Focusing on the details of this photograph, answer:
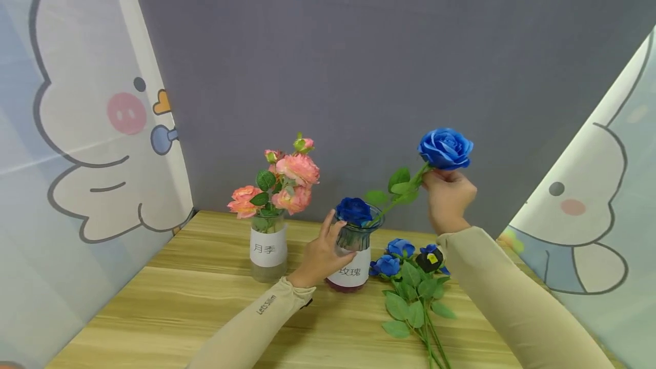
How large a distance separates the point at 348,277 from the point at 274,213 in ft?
0.711

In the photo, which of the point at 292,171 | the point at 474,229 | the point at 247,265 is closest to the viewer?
the point at 474,229

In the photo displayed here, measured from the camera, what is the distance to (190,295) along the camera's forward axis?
477mm

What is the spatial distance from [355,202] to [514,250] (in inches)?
24.53

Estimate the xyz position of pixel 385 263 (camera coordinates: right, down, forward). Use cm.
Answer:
(13.2, 21.0, 55.3)

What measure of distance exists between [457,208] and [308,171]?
0.229 metres

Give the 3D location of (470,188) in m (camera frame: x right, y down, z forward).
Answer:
(0.203, 0.007, 0.335)

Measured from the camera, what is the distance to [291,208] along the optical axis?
41.8 cm

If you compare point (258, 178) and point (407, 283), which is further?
point (407, 283)

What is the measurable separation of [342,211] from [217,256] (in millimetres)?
360

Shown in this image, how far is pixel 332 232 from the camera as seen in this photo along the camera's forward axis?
0.418 metres

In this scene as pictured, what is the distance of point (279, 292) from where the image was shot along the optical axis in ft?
1.211

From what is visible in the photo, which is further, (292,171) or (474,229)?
(292,171)

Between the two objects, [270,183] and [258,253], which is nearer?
[270,183]

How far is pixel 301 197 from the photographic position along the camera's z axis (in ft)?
1.340

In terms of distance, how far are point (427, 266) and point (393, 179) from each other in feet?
0.545

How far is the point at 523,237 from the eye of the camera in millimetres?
684

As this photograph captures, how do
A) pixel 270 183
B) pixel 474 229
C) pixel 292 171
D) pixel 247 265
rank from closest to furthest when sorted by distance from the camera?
1. pixel 474 229
2. pixel 292 171
3. pixel 270 183
4. pixel 247 265

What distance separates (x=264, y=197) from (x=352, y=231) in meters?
0.178

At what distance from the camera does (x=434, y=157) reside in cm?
33.5

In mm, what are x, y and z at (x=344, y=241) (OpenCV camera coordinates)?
(29, 129, 470)

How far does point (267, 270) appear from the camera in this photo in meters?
0.521

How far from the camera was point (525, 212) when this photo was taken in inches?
26.43
